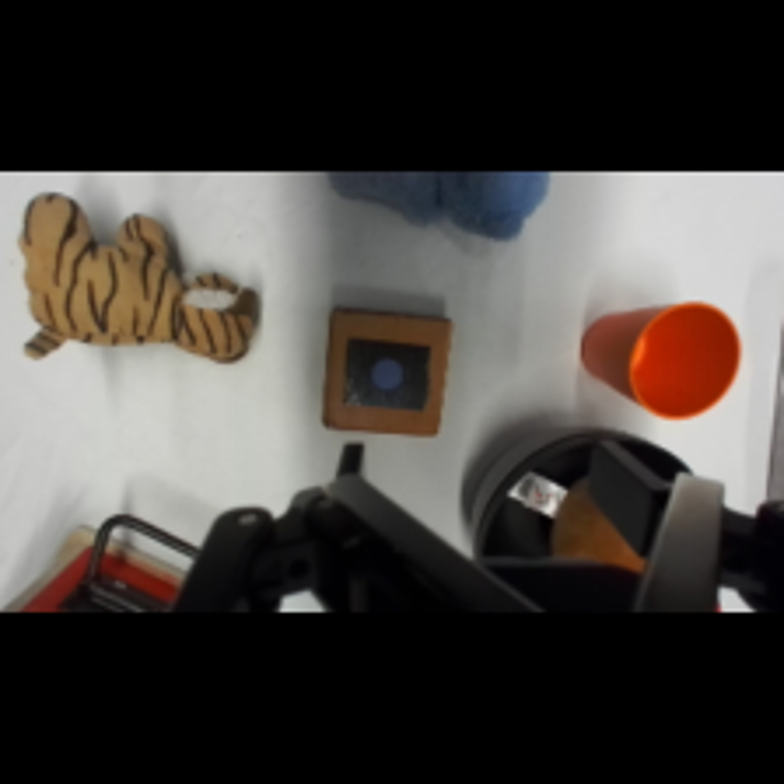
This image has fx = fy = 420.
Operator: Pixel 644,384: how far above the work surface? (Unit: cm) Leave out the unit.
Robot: 3.9
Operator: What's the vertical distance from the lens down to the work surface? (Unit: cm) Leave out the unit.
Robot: 34.4
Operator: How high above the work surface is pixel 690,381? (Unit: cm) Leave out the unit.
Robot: 6.2
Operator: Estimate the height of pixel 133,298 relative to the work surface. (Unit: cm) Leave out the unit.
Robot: 6.3
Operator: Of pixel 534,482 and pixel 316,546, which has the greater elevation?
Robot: pixel 316,546
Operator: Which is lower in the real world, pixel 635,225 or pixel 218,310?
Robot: pixel 635,225
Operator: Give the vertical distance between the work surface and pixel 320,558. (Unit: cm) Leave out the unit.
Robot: 25.0
